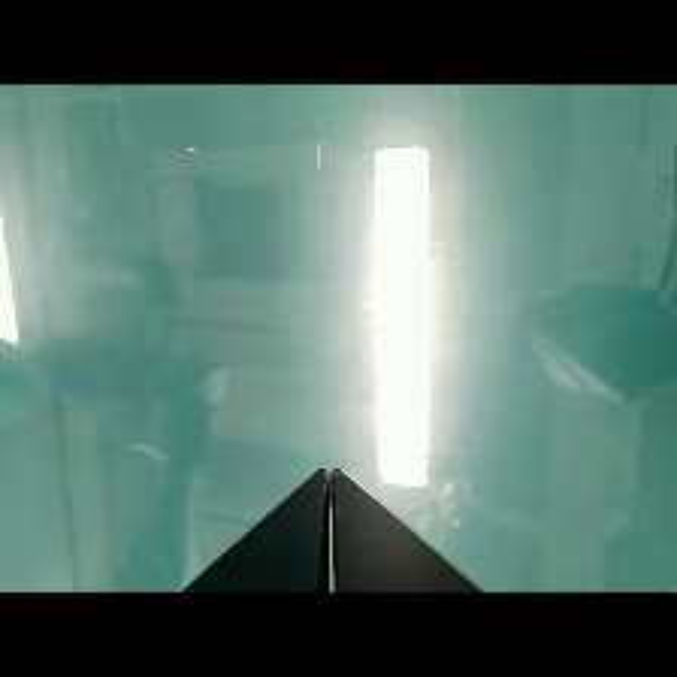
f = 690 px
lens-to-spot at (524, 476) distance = 0.266 metres
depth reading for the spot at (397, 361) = 0.276 metres
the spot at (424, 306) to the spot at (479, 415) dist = 0.047 metres
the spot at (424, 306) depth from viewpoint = 0.266 metres
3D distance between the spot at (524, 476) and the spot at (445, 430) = 0.034 metres
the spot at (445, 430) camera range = 0.275 metres
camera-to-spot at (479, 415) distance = 0.267 metres
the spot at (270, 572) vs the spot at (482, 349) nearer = the spot at (270, 572)
